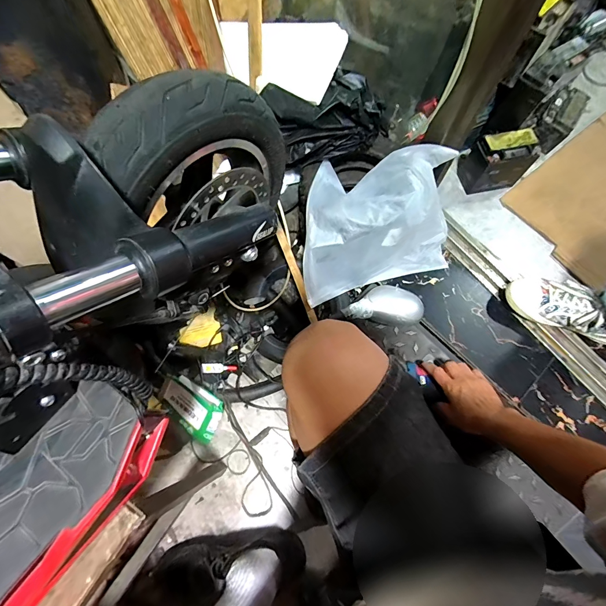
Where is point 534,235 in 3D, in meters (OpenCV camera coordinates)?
(0.591, -0.172, 0.852)

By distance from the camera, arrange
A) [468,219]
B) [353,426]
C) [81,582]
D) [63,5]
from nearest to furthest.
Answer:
[353,426] → [81,582] → [63,5] → [468,219]

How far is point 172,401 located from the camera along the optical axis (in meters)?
0.760

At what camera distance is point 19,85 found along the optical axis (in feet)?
1.853

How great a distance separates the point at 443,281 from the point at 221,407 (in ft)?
1.975

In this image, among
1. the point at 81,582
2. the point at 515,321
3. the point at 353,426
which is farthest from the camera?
the point at 515,321

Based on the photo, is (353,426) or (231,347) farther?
(231,347)

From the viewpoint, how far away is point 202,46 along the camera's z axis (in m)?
0.692

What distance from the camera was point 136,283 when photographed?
8.59 inches

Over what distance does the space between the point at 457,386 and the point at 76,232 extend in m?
0.627

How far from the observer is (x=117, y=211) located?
0.725ft

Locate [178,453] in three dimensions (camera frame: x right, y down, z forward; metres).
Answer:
(-0.280, 0.341, 0.754)

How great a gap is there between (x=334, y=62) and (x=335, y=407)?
0.693 meters

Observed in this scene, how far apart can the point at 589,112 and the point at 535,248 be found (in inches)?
18.85

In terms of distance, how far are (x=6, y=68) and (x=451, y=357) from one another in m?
0.987

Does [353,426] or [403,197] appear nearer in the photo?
[353,426]

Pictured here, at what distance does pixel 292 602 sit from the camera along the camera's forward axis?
587 mm

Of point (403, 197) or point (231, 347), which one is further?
point (231, 347)

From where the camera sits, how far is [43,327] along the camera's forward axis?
0.556ft

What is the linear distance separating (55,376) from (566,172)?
120.3 cm

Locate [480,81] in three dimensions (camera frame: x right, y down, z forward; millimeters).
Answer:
(309, -386, 582)

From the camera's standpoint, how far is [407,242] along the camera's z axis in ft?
2.413

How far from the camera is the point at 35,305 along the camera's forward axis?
0.550 ft
